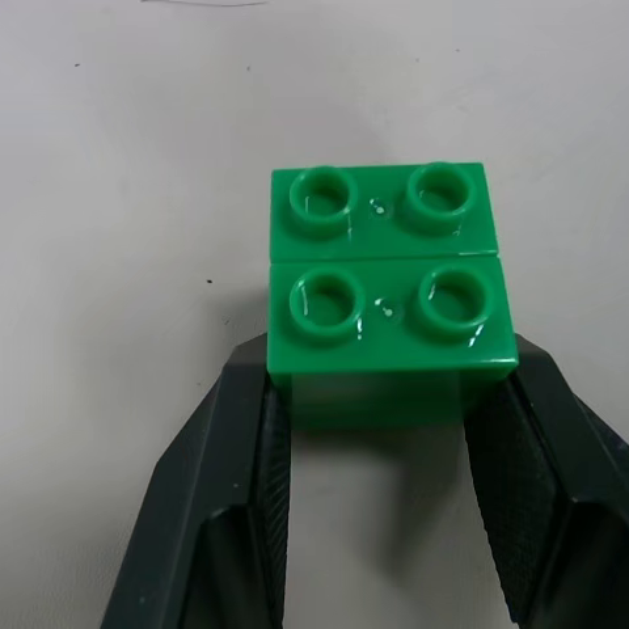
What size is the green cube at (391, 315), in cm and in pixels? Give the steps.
True size: about 4.6 cm
Edges: (387, 166), (394, 424)
Apparent size = sqrt((394 - 387)^2 + (424 - 166)^2) = 258 px
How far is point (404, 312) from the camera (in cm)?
7.5
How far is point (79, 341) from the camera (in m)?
0.104
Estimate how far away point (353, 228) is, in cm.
8.2
